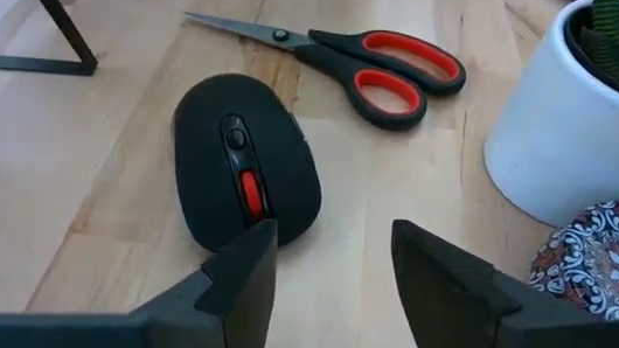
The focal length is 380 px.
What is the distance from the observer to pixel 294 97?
8.98 inches

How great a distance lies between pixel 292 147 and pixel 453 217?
0.085 meters

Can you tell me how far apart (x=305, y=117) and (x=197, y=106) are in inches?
2.61

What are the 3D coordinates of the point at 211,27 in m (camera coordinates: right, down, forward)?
(-0.070, -0.105, 0.268)

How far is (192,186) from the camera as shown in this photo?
0.522 ft

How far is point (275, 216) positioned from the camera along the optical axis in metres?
0.157

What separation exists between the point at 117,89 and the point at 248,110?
0.113 m

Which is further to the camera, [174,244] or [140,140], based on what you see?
[140,140]

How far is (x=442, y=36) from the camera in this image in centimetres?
26.2

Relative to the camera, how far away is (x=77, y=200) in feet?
0.611

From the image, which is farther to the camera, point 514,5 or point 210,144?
point 514,5

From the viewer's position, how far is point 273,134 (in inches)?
6.56

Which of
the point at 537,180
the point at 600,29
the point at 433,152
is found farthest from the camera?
the point at 433,152

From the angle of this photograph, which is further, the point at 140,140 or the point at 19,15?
the point at 19,15

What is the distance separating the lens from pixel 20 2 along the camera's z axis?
11.23 inches

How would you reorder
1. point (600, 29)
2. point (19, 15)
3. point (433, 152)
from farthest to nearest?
point (19, 15) → point (433, 152) → point (600, 29)

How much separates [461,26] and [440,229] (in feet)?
0.543

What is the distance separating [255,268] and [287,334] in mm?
90

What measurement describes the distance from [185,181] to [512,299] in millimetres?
132

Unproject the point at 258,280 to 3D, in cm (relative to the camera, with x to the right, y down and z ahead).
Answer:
(-1.1, 2.2, 7.9)

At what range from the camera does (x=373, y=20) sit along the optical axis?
272mm

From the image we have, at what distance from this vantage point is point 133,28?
0.266 metres

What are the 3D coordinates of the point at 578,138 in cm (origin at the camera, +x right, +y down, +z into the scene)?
(10.0, -1.3, 14.2)
